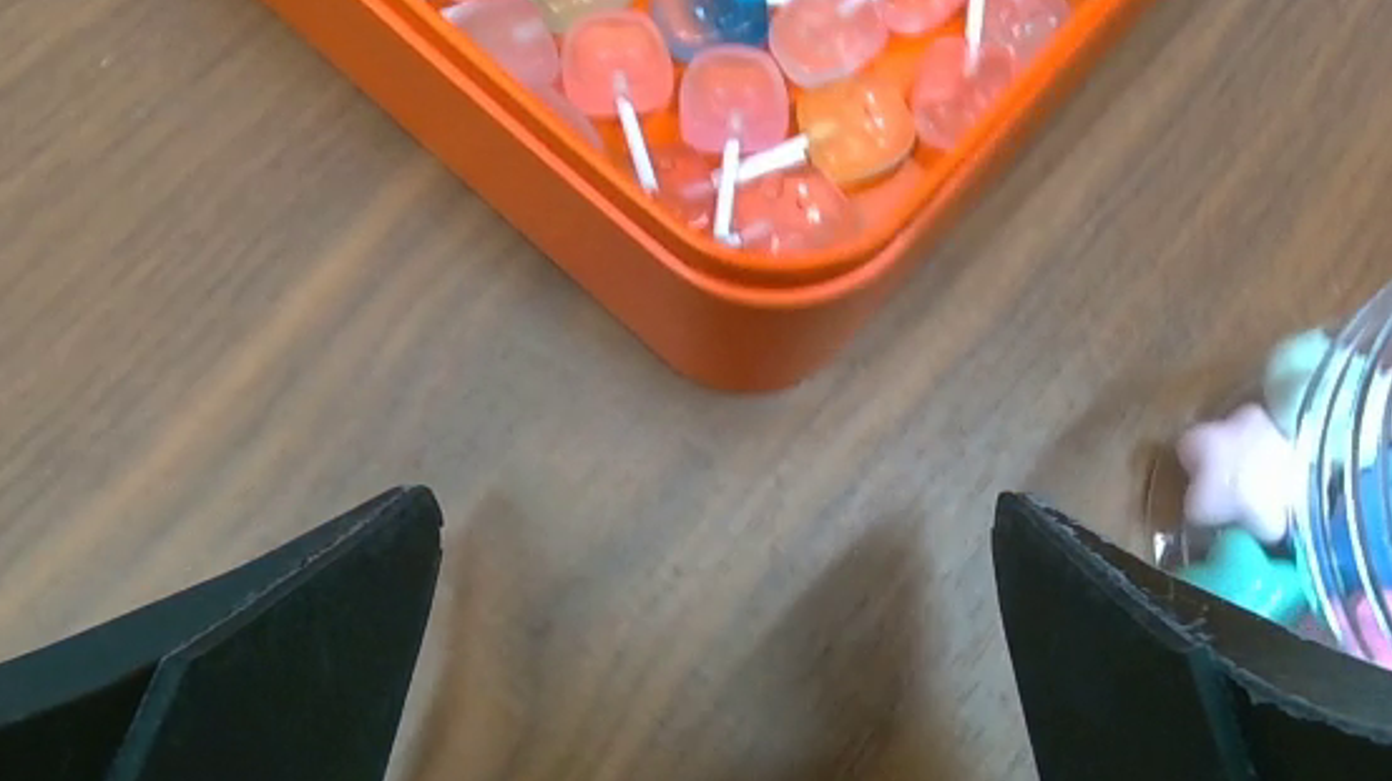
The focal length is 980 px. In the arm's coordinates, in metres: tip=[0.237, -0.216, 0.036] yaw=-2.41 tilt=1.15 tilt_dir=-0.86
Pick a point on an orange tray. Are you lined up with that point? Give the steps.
Orange tray: pixel (744, 322)
Spot straight below the gripper: (714, 539)
Error right in the image ~ 0.004 m
Error up in the image ~ 0.025 m
Image right, in the arm's axes = (cos(yaw), sin(yaw)) = (cos(-2.41), sin(-2.41)) = (-0.744, -0.668)
Image up, in the arm's axes = (-sin(yaw), cos(yaw)) = (0.668, -0.744)
Move = error right * image right + error up * image up = 0.004 * (-0.744, -0.668) + 0.025 * (0.668, -0.744) = (0.014, -0.021) m
Goal = tip + move = (0.237, -0.216) + (0.014, -0.021) = (0.251, -0.237) m
Length of the move = sqrt(0.014**2 + (-0.021)**2) = 0.025 m
Lined up (within 0.02 m)? 0.025 >= 0.02, so no
